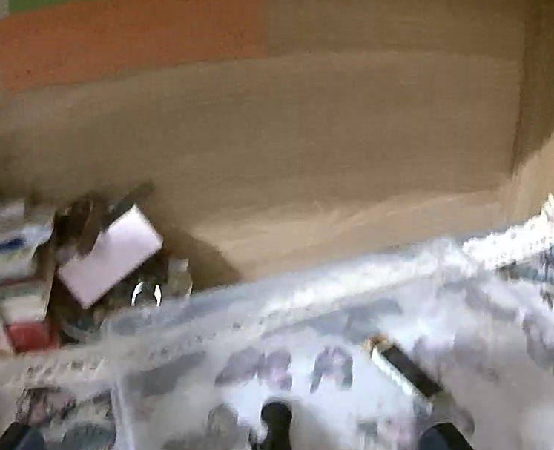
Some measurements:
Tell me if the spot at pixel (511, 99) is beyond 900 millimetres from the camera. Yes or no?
no
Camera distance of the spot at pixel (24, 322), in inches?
It's about 10.0 inches away.
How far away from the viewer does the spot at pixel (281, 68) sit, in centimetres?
Approximately 36.8 centimetres.
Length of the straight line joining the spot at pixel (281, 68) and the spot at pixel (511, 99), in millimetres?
Roughly 291 millimetres.
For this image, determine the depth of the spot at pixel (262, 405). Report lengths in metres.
I'd estimate 0.266 metres.
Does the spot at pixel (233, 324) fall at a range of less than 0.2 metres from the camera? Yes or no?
no
